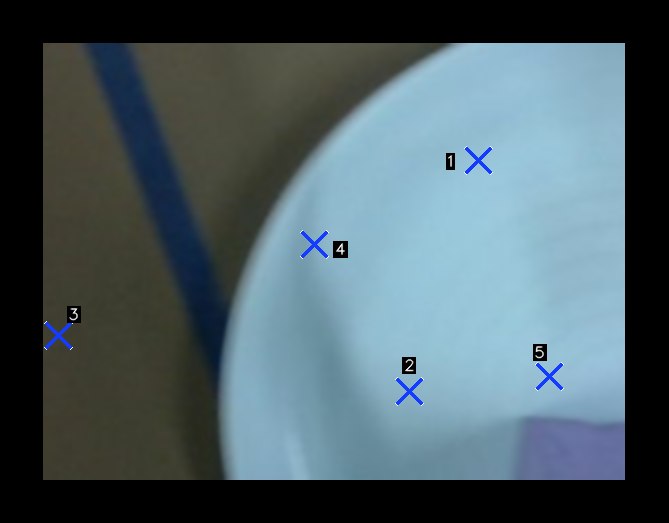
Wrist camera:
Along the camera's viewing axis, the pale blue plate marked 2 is twenty-six centimetres out.
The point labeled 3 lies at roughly twenty-seven centimetres from the camera.
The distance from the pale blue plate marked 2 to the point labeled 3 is ten centimetres.
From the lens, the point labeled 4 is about twenty-five centimetres away.
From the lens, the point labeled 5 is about twenty-six centimetres away.
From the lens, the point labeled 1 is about twenty-five centimetres away.
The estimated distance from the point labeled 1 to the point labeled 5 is six centimetres.
